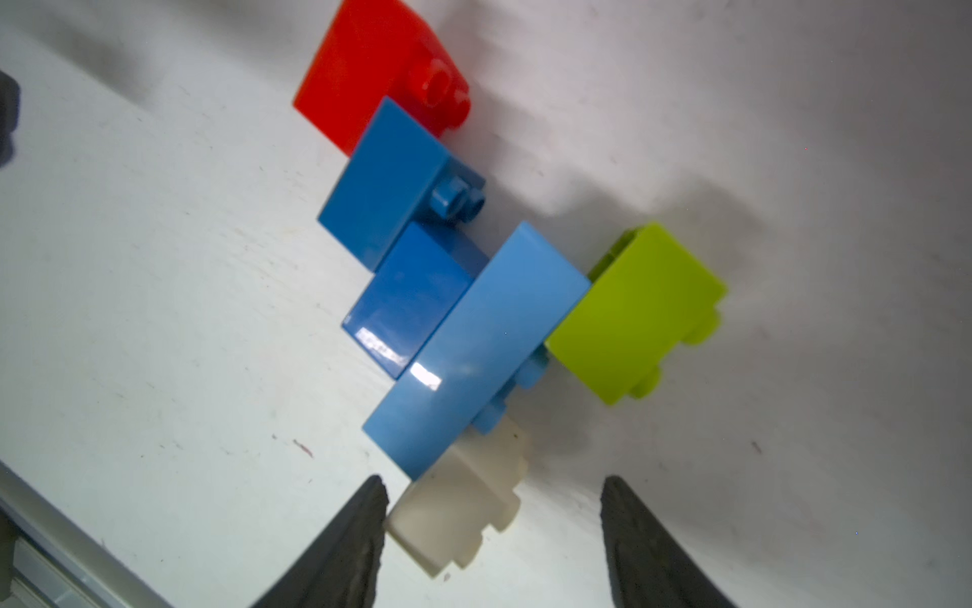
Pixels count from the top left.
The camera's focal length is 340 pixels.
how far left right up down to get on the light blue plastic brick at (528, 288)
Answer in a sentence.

Go 0.9 cm right and 5.7 cm up.

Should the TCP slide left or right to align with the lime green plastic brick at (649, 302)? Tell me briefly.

Confirmed: right.

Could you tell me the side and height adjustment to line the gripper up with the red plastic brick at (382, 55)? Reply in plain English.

Needs 2.5 cm left and 10.0 cm up to point at the red plastic brick at (382, 55).

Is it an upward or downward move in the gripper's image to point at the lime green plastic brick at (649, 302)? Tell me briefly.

Up.

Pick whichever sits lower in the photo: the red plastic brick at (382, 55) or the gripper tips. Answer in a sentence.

The gripper tips are lower in the photo.

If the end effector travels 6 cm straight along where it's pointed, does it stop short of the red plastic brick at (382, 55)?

No.

